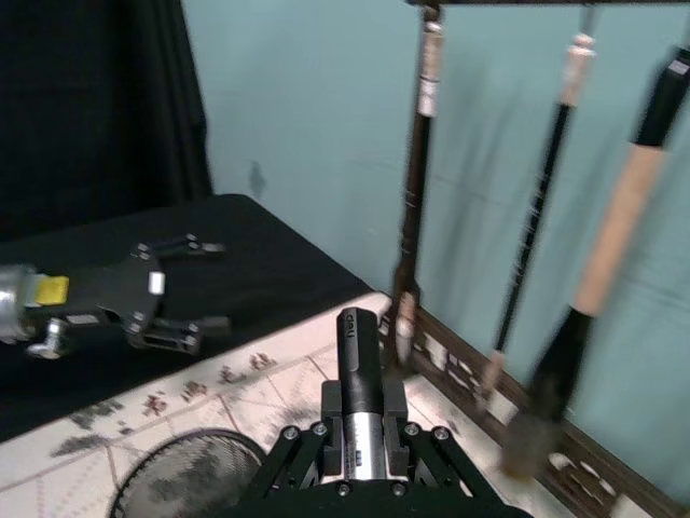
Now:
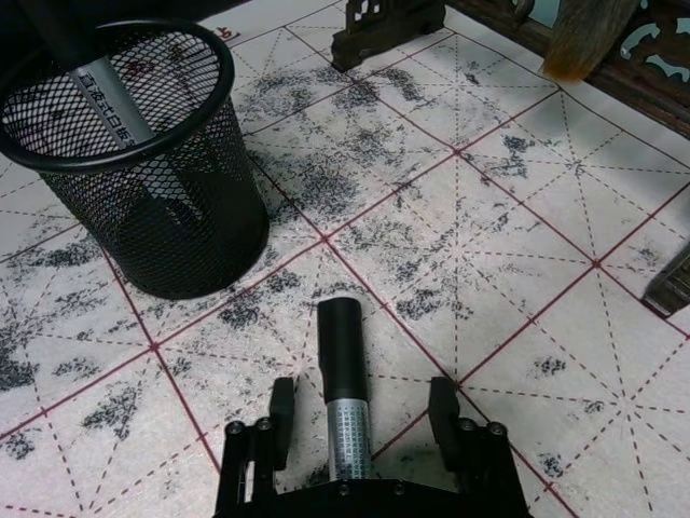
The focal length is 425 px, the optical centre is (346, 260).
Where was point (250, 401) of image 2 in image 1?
out of view
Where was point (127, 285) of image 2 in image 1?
out of view
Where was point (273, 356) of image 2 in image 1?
out of view
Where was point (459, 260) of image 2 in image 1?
out of view
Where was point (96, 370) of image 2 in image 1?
out of view
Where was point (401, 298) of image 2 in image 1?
out of view
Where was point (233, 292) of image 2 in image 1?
out of view
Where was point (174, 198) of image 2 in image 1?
out of view
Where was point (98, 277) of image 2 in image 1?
out of view
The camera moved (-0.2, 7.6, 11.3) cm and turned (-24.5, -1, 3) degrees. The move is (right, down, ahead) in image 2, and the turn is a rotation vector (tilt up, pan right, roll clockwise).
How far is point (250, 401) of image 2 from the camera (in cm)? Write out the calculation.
Same point in image 1: out of view, so can't triangulate
Depth ≈ 18.4 cm
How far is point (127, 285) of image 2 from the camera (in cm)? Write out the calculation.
Same point in image 1: out of view, so can't triangulate
Depth ≈ 21.7 cm
